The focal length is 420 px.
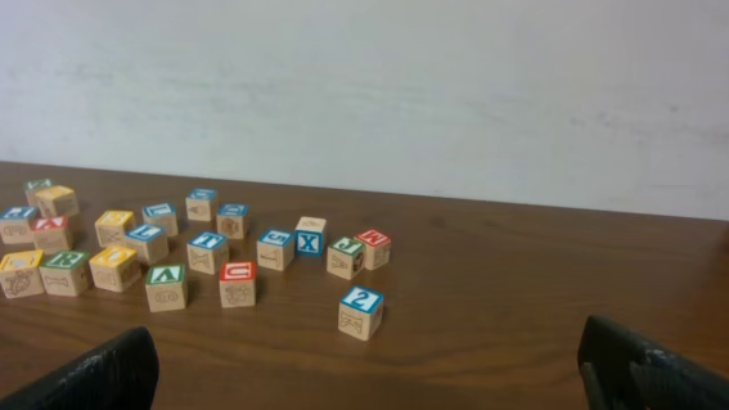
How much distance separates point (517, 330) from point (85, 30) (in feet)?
2.12

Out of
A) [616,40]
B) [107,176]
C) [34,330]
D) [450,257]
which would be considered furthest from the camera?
[107,176]

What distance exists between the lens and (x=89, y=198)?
1.788ft

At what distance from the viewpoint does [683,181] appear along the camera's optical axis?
623 millimetres

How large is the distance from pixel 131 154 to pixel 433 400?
1.830ft

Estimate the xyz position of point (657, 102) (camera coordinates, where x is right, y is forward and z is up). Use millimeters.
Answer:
(402, 575, 141)

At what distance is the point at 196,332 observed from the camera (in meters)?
0.35

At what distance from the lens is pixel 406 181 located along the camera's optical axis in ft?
2.08

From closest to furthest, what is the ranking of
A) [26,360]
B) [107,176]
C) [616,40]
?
[26,360] → [616,40] → [107,176]

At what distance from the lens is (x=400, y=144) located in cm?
60.8

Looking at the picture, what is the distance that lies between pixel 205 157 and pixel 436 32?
374 millimetres

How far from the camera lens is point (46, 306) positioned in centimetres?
35.9

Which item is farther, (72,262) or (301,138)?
(301,138)

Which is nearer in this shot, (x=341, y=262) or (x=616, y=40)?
(x=341, y=262)

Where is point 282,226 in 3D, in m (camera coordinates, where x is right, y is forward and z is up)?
(-0.102, 0.519, -0.027)

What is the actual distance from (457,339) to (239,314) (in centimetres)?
19.5

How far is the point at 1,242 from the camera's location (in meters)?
0.44

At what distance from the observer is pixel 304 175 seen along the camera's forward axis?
0.63 m

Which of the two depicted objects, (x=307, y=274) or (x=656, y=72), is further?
(x=656, y=72)

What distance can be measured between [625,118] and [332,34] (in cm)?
42.2

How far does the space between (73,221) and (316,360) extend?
364 mm

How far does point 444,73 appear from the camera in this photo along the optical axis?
564 millimetres

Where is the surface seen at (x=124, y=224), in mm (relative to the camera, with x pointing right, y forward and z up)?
(-257, 440, -21)
